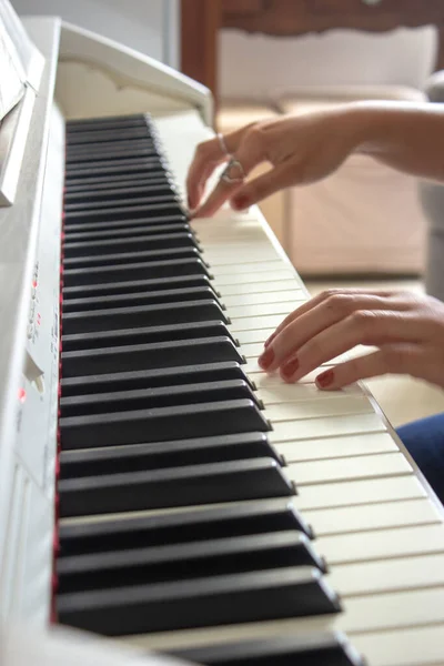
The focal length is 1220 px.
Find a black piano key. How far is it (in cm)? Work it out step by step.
Location: (201, 603)
Opposite edges: (59, 614), (332, 592)
Span in pixels = sqrt((332 - 59)^2 + (614 - 592)^2) = 274 px
True span: about 9.1 cm
Distance = focal length * true span / span in pixels = 1220 * 9.1 / 274 = 40.5 cm
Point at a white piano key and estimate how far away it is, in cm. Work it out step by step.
Location: (359, 492)
Opposite edges: (292, 500), (422, 485)
Span in pixels = sqrt((422 - 292)^2 + (500 - 485)^2) = 131 px
True span: about 4.9 cm
Distance = focal length * true span / span in pixels = 1220 * 4.9 / 131 = 45.6 cm
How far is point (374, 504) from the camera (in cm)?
45.1
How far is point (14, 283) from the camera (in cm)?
43.3
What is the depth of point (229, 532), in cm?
43.1
